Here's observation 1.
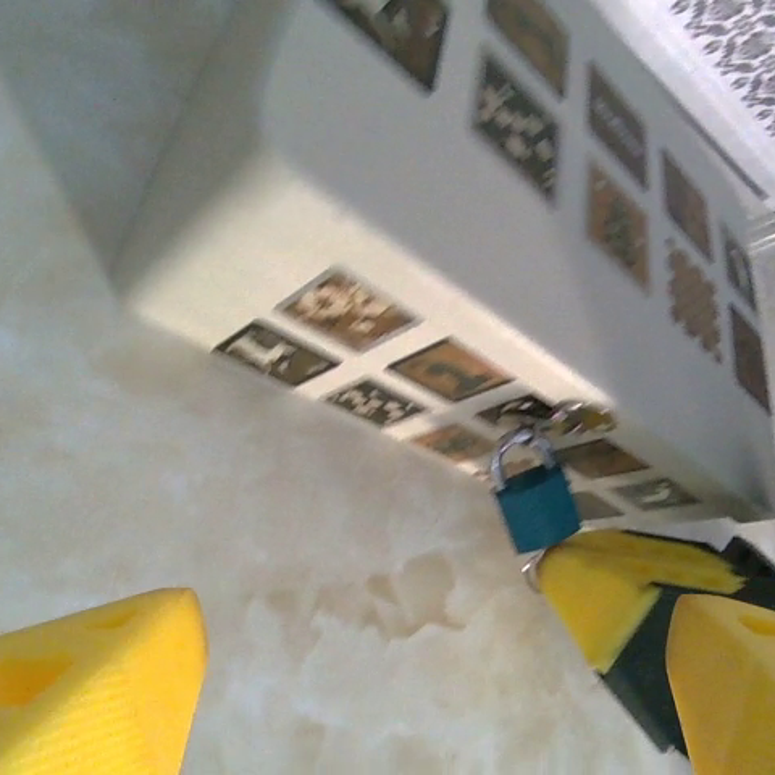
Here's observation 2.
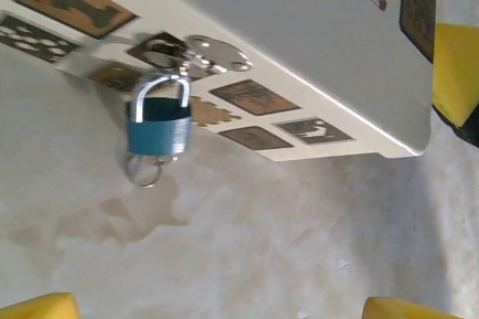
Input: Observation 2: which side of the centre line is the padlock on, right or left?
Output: left
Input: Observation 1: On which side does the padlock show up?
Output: right
